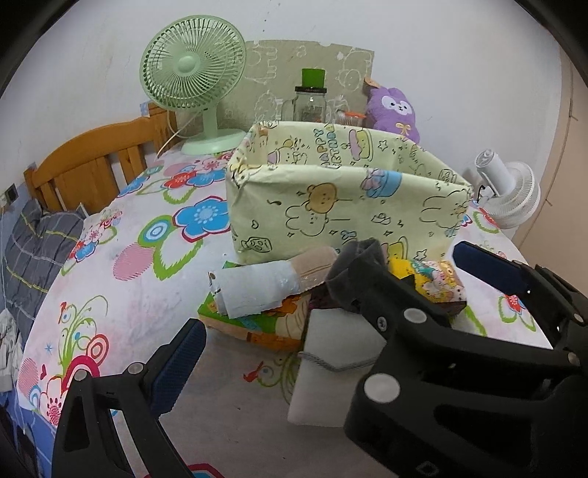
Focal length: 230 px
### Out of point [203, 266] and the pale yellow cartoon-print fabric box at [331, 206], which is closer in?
the pale yellow cartoon-print fabric box at [331, 206]

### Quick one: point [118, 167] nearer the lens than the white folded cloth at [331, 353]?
no

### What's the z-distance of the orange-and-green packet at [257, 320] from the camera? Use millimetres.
139 mm

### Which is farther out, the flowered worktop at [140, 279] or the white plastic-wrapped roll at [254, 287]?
the flowered worktop

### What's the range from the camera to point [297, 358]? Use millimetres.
147 mm

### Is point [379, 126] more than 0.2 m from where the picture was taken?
yes

